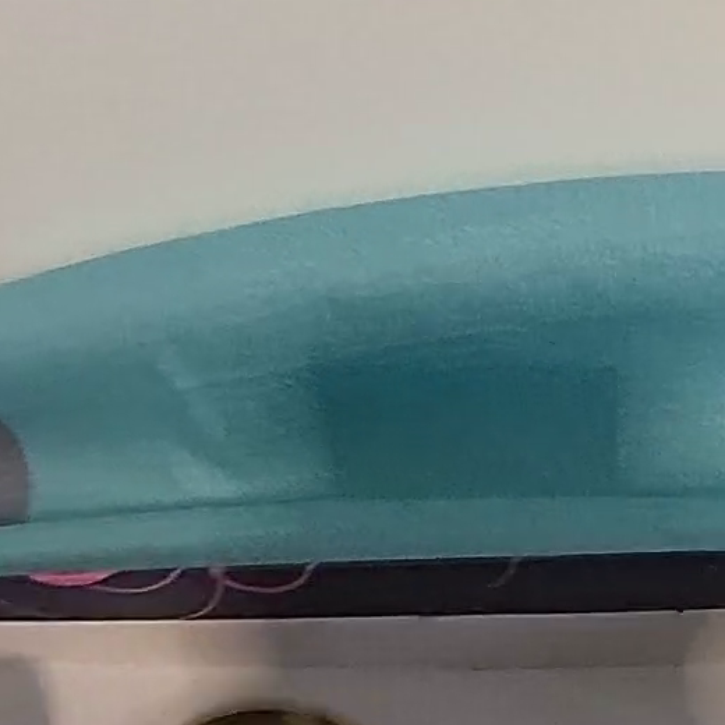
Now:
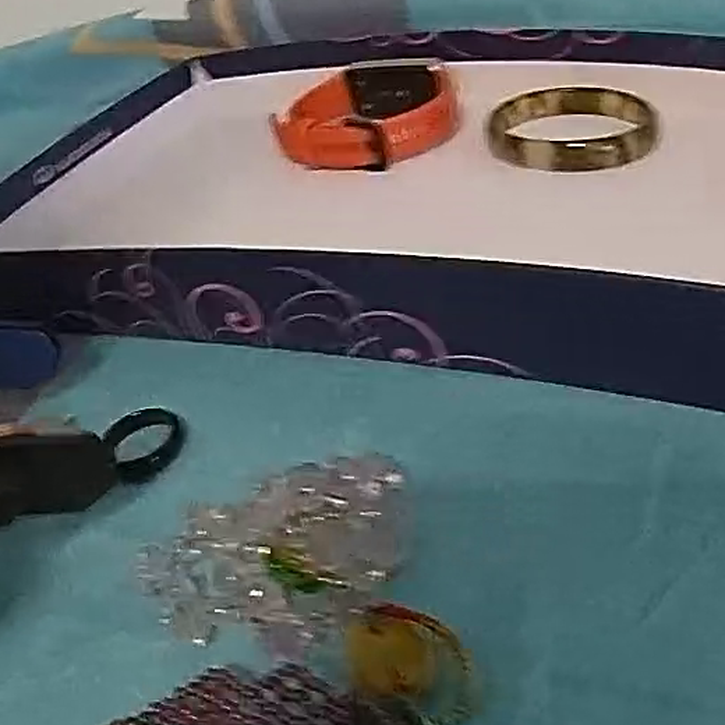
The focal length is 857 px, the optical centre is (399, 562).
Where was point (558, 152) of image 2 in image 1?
out of view
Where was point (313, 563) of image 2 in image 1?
out of view
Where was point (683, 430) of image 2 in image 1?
out of view
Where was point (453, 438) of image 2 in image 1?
out of view
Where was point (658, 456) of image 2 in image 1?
out of view
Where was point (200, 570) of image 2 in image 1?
out of view
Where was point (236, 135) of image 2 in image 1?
out of view
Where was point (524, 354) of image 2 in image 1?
out of view
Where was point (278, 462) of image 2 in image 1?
out of view
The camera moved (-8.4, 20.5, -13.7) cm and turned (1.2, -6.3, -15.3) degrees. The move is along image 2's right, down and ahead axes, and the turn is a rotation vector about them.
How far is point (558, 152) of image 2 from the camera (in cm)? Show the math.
Same point in image 1: out of view, so can't triangulate
Depth: about 25.3 cm
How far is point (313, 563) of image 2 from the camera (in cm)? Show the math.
Same point in image 1: out of view, so can't triangulate
Depth: about 16.0 cm
